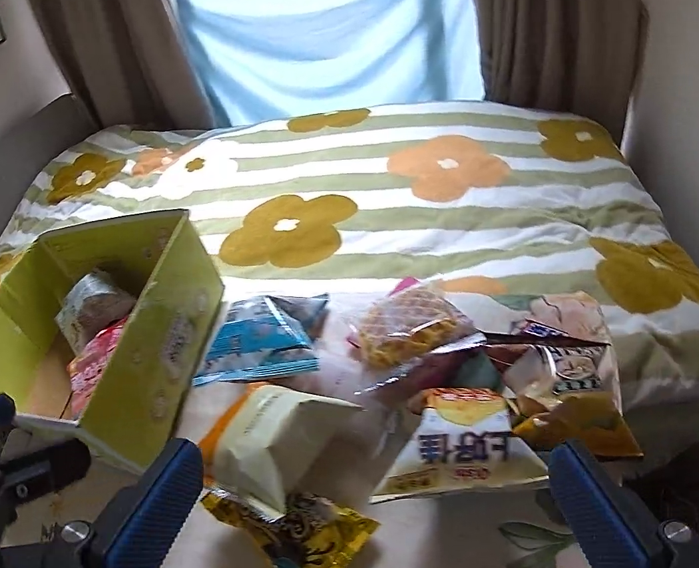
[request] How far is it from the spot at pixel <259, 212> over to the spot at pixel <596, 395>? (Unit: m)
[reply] 0.811
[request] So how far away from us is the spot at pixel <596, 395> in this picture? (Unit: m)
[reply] 0.235
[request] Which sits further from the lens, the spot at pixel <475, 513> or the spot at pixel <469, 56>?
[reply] spot at pixel <469, 56>
